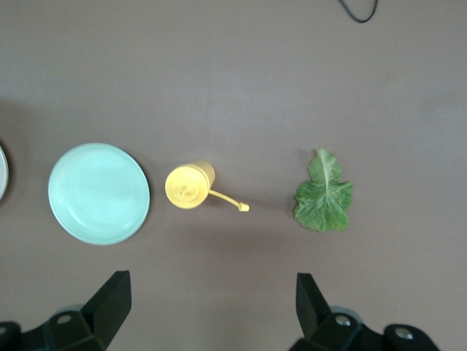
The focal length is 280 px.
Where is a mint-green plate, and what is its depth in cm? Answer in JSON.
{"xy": [98, 184], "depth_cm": 56.6}
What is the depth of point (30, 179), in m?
0.573
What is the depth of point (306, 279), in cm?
13.7
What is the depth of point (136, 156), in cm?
56.7
